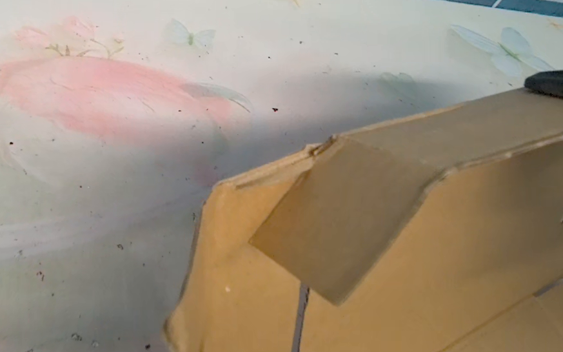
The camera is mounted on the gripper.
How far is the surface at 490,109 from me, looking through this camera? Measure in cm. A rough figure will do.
16 cm
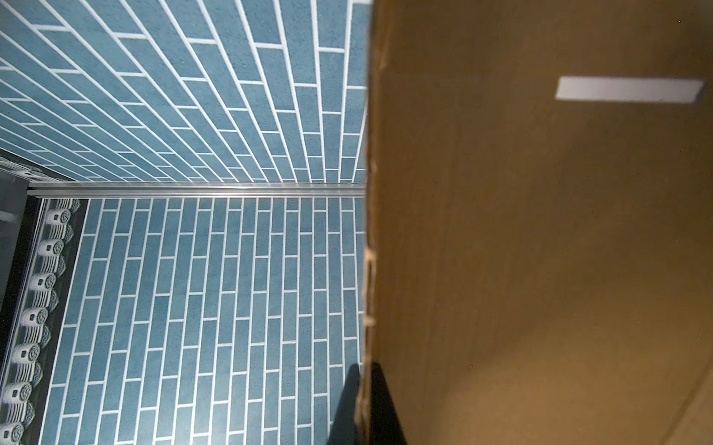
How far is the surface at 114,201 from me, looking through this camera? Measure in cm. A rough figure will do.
70 cm
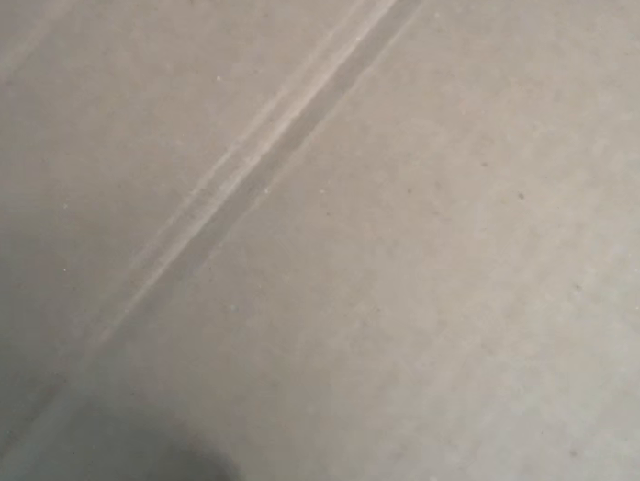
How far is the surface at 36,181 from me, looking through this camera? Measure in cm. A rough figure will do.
10 cm
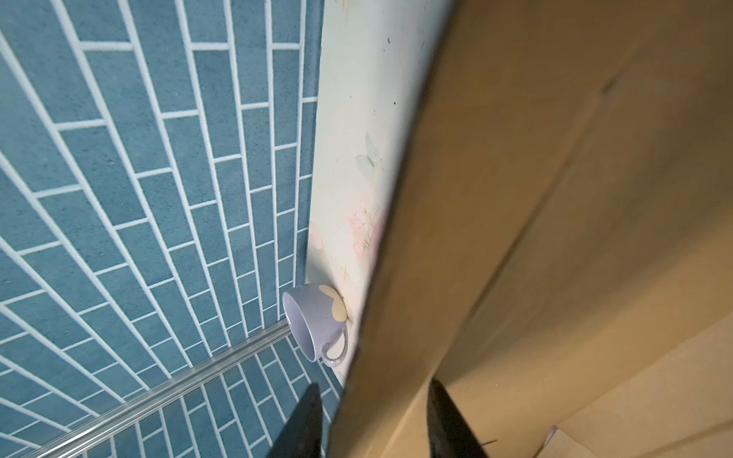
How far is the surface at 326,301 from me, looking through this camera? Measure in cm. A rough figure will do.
47 cm
